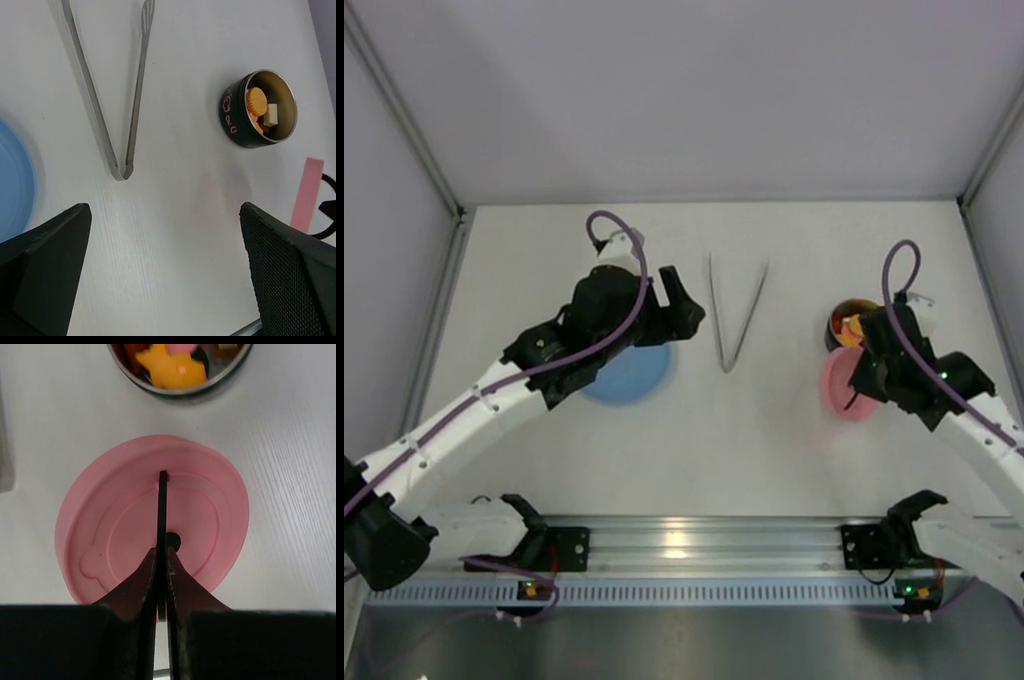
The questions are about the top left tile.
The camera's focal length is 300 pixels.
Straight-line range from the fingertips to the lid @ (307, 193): 26.7 cm.
